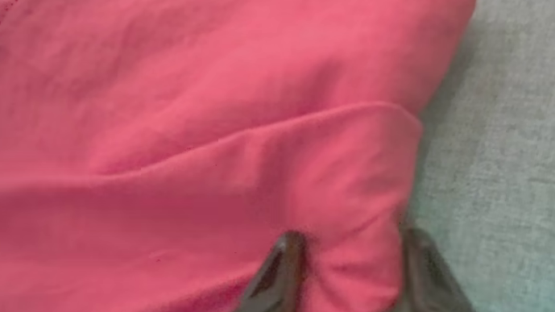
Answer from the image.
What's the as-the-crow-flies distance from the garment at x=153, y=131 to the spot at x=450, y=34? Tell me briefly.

Straight-line distance, the garment at x=153, y=131 to the spot at x=450, y=34: 87mm.

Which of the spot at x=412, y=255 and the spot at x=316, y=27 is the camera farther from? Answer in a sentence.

Out of the spot at x=412, y=255 and the spot at x=316, y=27, the one further from the camera is the spot at x=316, y=27.

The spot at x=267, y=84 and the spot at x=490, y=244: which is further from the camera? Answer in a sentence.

Measured from the camera, the farther of the spot at x=267, y=84 and the spot at x=490, y=244 is the spot at x=267, y=84.

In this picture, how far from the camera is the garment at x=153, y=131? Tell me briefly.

The camera is separated from the garment at x=153, y=131 by 120mm.

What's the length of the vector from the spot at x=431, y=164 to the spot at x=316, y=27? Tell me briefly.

The spot at x=431, y=164 and the spot at x=316, y=27 are 49mm apart.

